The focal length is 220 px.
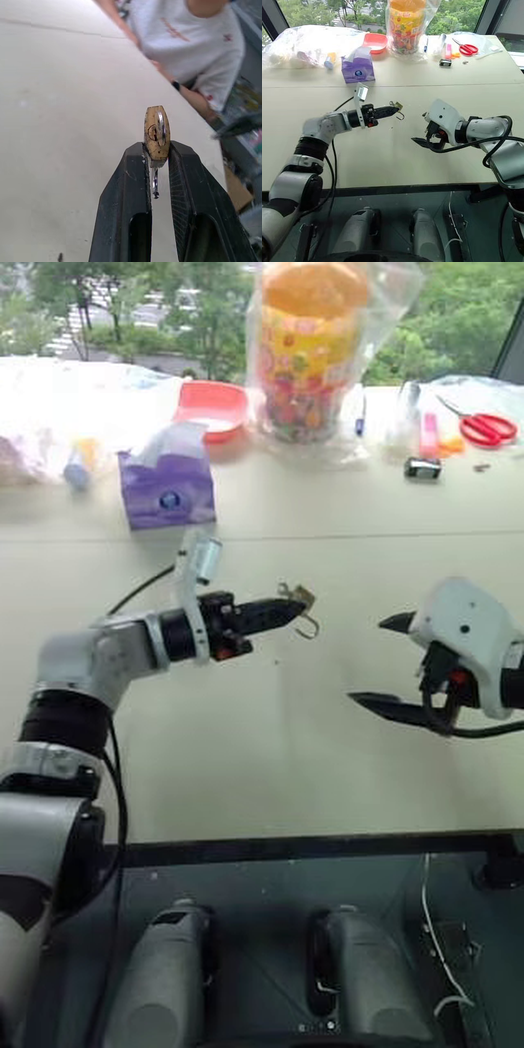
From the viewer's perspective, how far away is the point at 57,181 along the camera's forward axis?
0.497 feet

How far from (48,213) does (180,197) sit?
97 millimetres

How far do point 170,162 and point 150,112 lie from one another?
0.027 meters

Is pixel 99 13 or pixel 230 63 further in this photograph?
pixel 230 63

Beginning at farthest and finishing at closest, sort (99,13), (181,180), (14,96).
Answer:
(99,13)
(14,96)
(181,180)

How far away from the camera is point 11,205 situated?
4.79 inches

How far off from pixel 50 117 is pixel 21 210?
8.5 cm

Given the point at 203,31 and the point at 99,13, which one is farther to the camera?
the point at 203,31

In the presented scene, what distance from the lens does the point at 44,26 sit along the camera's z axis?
0.919ft

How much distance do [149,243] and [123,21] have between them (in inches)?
31.46

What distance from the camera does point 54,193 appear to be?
0.144 metres

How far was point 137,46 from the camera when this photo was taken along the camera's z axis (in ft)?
2.350

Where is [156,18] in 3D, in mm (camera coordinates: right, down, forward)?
(84, -374, 707)

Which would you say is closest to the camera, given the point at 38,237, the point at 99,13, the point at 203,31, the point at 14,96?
the point at 38,237

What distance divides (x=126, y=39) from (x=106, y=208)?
0.582 metres

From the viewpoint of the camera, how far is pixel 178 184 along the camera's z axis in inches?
2.88

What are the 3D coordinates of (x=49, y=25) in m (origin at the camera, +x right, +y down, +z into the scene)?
(-0.110, -0.143, 0.292)

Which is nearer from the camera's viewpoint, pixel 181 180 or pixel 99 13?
pixel 181 180

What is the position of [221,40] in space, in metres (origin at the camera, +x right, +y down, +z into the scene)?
(0.294, -0.295, 0.689)

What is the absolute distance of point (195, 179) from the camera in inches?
2.72

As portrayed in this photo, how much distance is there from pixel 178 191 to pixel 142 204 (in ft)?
0.052

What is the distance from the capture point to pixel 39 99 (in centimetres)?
19.0

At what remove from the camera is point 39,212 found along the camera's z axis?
0.129 m
